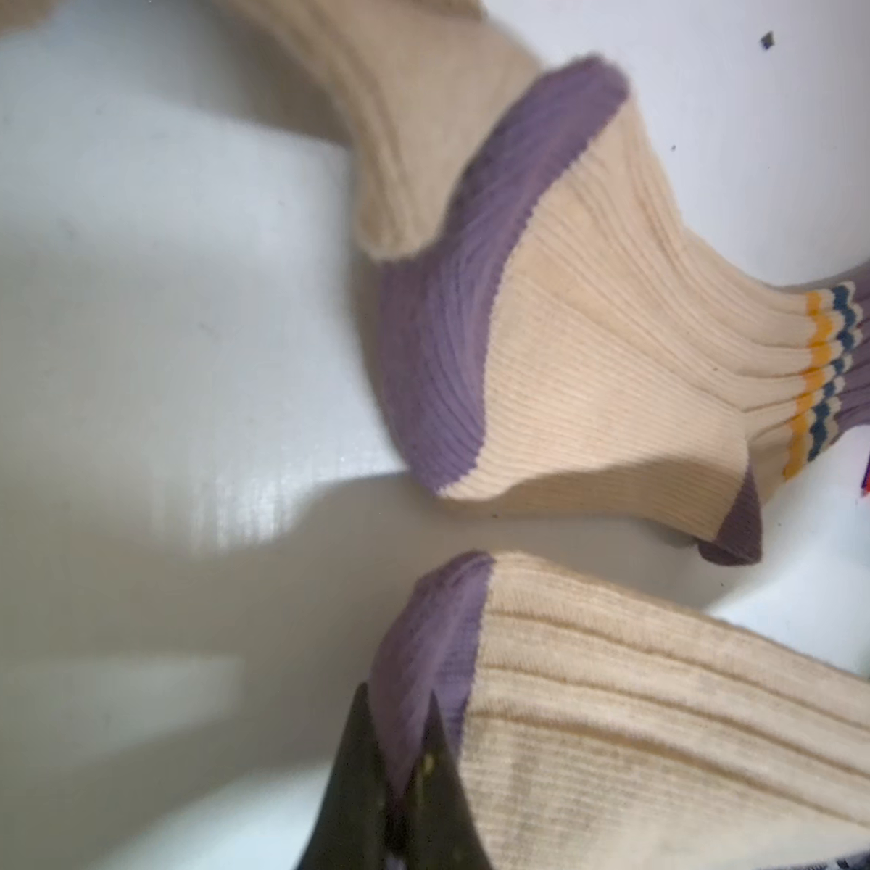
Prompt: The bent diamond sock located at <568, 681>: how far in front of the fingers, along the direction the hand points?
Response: About 0.5 inches along the axis.

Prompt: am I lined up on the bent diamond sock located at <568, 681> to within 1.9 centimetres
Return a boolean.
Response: false

